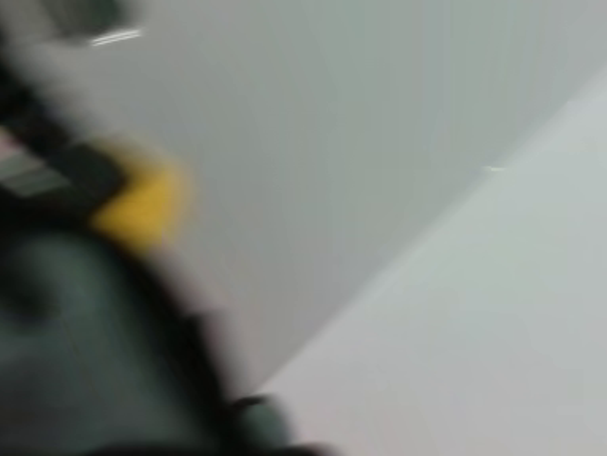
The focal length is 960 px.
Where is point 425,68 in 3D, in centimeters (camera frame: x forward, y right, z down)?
(83.0, 10.7, -14.0)

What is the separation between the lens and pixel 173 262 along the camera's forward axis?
2.655 feet

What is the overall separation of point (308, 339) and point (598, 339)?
0.278 metres

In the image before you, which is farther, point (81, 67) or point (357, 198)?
point (357, 198)

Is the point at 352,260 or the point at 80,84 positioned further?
the point at 352,260

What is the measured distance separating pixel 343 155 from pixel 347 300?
0.138m

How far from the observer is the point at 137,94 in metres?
0.755

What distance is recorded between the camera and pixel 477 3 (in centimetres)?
82.5

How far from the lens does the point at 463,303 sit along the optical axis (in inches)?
31.73

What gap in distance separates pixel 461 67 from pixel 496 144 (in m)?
0.087

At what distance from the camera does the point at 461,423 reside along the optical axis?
72.0 centimetres

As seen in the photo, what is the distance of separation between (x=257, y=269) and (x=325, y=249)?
0.064m

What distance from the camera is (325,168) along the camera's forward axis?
32.65 inches

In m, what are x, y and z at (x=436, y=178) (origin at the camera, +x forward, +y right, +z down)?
(0.871, 0.122, -0.046)

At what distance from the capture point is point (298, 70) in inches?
31.15

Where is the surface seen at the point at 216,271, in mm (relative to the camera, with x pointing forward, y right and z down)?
(827, -74, 37)

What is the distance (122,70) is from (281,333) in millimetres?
274

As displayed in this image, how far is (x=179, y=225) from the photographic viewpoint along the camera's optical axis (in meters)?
0.802

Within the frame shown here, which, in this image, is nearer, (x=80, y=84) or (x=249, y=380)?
(x=80, y=84)

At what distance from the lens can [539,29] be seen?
0.856 meters

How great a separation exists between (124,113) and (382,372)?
0.297 meters
